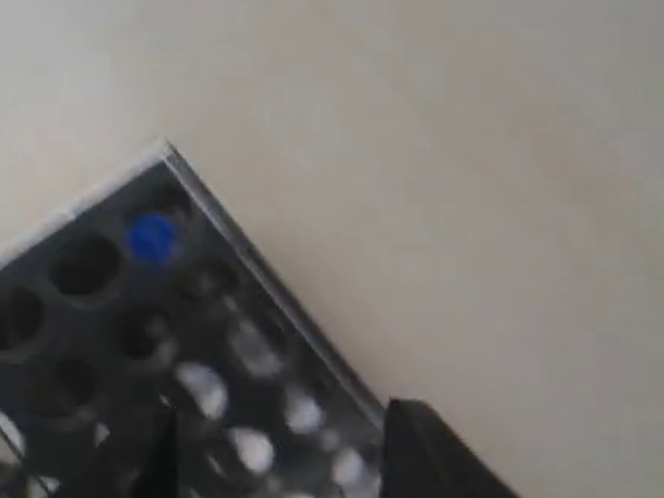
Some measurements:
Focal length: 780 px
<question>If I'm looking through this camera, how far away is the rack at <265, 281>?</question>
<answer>I'd estimate 23.6 cm.</answer>
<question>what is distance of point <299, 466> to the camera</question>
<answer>22.8 cm.</answer>
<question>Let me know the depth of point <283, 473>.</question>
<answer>The depth is 22.7 cm.</answer>
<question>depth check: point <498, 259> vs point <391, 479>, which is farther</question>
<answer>The farther one is point <498, 259>.</answer>
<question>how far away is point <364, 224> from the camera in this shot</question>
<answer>Roughly 33.0 cm.</answer>
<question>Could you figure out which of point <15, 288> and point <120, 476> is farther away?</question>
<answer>I think point <15, 288>.</answer>
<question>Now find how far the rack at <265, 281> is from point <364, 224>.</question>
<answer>Roughly 10.2 cm in a straight line.</answer>
